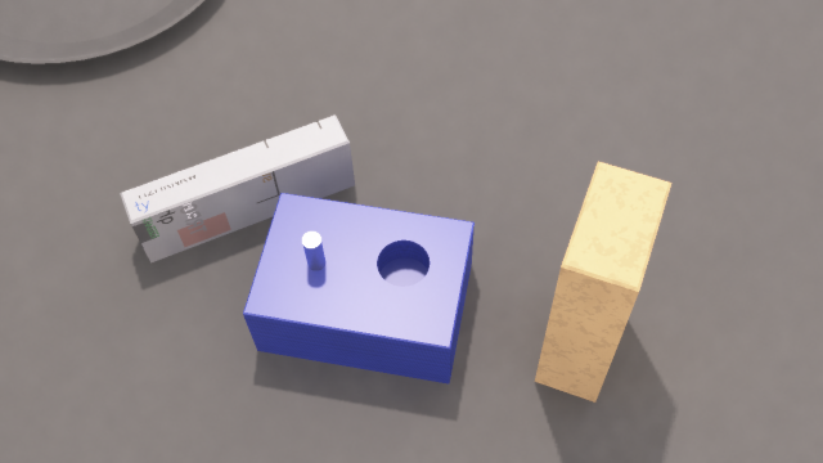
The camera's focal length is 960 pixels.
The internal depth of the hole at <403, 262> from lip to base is 0.5 in.
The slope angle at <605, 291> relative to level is 90°.
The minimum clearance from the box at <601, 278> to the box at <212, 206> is 3.6 in.
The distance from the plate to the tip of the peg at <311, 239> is 0.6 in.
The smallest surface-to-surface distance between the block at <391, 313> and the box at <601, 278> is 1.1 in.
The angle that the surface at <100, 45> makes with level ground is 25°.
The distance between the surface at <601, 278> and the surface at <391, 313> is 3.2 in.
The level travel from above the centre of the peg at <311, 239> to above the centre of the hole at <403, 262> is 1.1 in.
